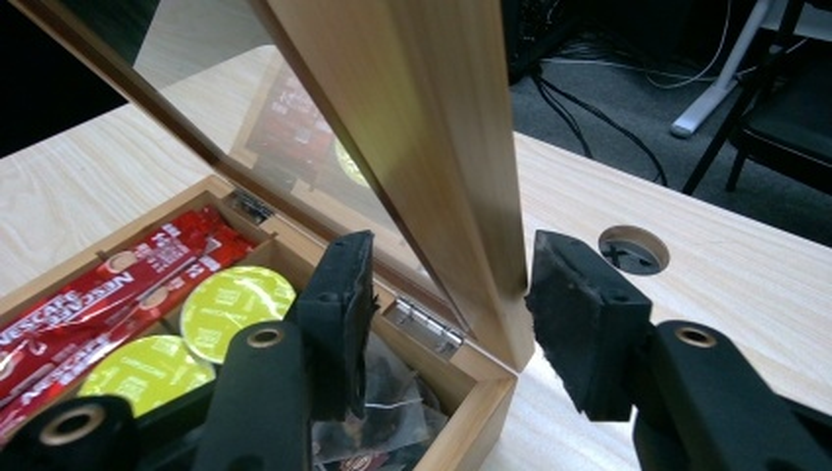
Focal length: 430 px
how long the hinge near x=411, y=318 in real life Answer: Probably 1.4 in.
check: width of the hinge near x=411, y=318 < 1.2 in? Answer yes or no. Answer: yes
Report the depth value at the hinge near x=411, y=318. Answer: The hinge near x=411, y=318 sits about 7.8 in away.
